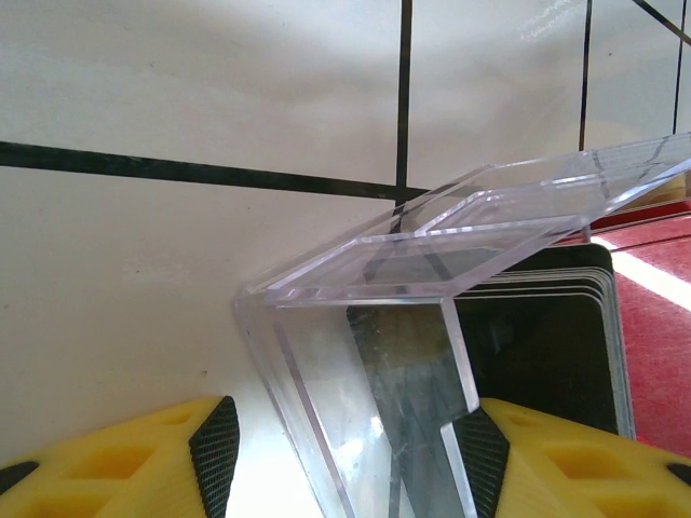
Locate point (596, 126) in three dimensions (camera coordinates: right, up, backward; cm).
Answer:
(10.9, 5.8, -18.2)

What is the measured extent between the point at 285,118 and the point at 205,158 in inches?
0.85

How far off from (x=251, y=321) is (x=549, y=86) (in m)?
0.141

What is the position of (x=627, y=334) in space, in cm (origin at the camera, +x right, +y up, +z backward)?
(6.3, -1.6, -9.4)

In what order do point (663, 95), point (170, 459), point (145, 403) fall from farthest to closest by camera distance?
point (663, 95) → point (145, 403) → point (170, 459)

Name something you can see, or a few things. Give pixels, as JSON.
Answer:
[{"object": "clear rack", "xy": [432, 232]}]

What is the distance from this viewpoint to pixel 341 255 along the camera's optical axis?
108 mm

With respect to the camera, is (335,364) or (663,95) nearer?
(335,364)

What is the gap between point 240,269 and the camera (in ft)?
0.313

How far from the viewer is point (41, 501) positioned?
5.7 centimetres

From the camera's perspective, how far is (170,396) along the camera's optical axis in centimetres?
8.8

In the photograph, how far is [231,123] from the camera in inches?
3.62

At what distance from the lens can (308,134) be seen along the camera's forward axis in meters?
0.103

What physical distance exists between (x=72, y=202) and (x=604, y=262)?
9.7 cm

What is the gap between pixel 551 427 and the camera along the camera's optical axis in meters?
0.074

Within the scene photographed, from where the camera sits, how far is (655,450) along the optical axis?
67 millimetres

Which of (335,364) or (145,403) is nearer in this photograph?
(145,403)
